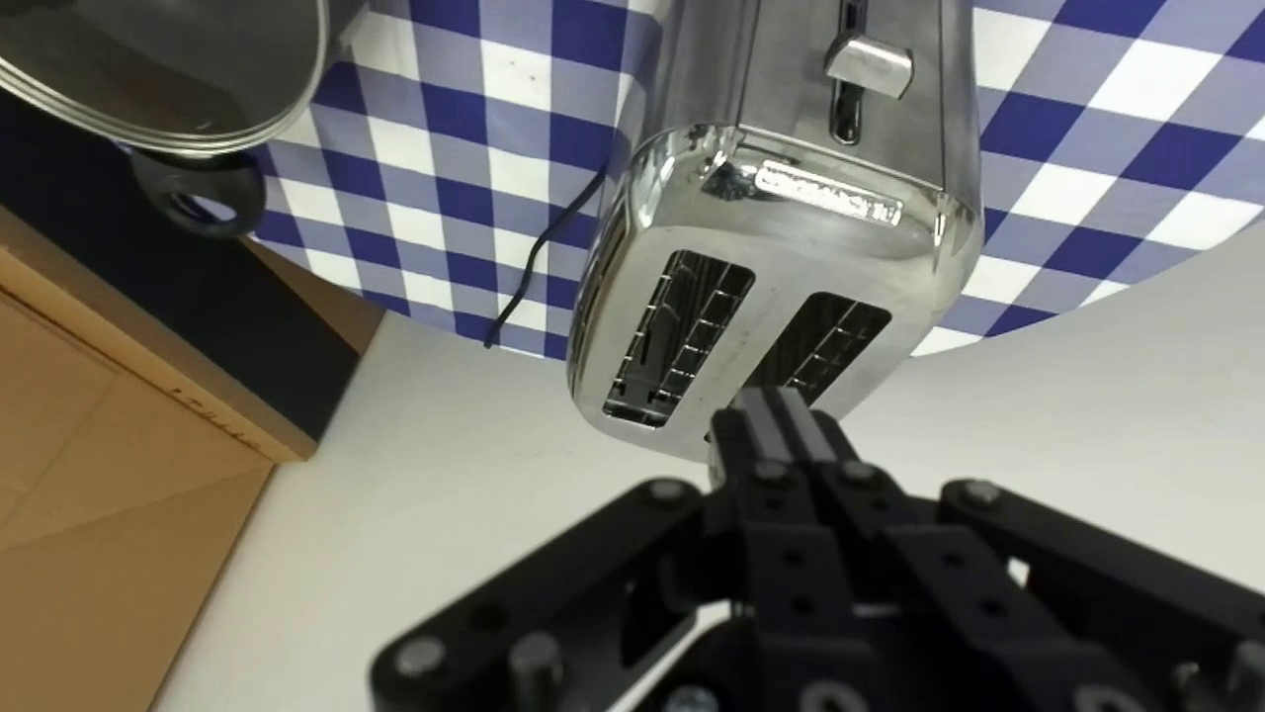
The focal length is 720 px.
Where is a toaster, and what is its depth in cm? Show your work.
Location: (784, 253)
Edges: (599, 230), (981, 230)
Span in the image = 981 - 599 = 382 px
True span ≈ 15.0 cm
Depth = focal length × true span / span in the image = 720 × 15.0 / 382 = 28.3 cm
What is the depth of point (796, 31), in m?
0.289
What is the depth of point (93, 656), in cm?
80.1
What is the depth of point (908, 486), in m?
0.672
